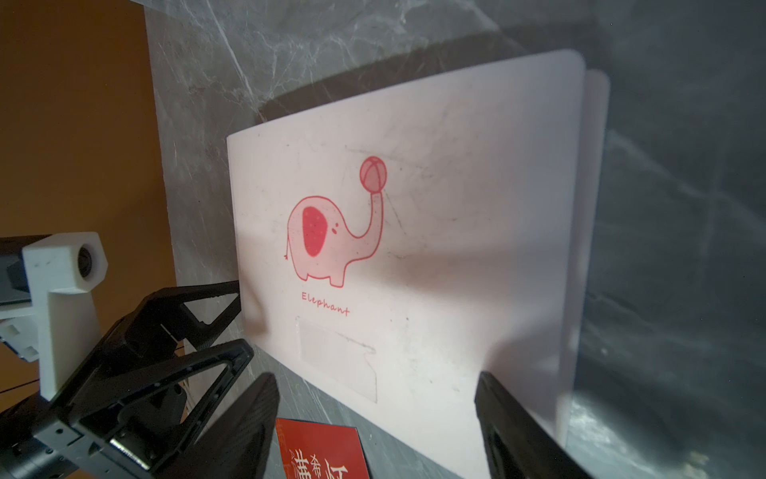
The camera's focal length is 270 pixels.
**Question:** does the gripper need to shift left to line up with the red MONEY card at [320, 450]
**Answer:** Yes

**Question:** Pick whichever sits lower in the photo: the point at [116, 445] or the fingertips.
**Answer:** The point at [116, 445]

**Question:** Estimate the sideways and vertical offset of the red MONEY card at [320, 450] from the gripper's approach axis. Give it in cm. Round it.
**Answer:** 5 to the left and 16 down

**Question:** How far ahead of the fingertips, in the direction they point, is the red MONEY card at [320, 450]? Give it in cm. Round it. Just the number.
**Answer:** 6

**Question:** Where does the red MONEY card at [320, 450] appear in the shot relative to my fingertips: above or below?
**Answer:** Below

